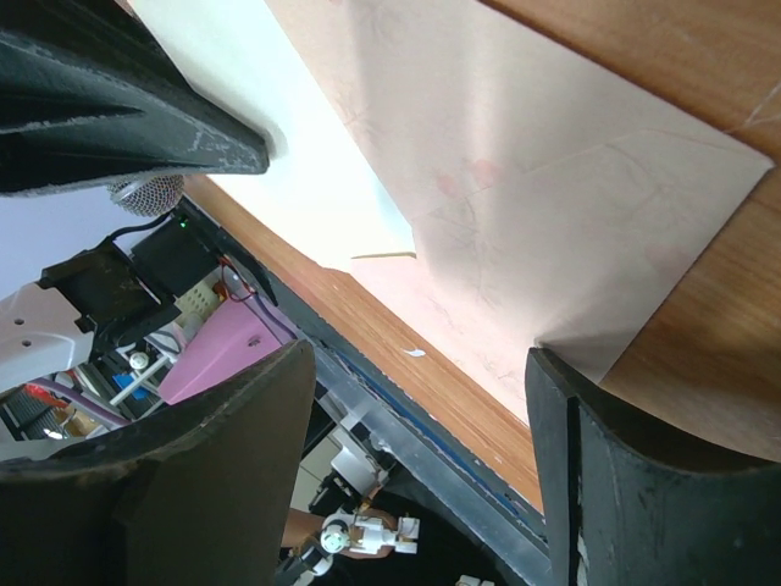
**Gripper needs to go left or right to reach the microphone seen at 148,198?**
left

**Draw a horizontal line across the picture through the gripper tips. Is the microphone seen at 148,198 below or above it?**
above

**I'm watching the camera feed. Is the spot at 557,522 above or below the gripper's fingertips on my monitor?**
below

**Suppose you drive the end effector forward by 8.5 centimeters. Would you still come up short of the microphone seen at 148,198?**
yes

